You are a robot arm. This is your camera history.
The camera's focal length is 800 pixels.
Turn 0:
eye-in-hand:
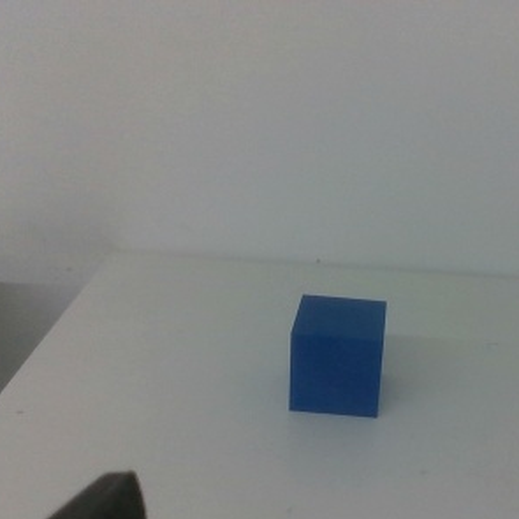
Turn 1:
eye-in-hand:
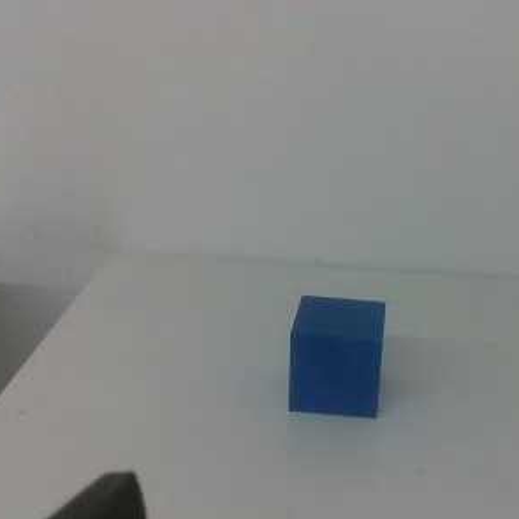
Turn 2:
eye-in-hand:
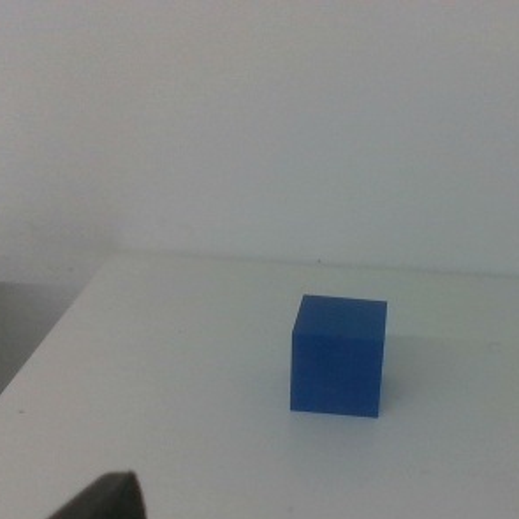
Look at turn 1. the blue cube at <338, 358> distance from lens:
17.4 inches.
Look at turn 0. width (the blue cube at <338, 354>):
2.0 inches.
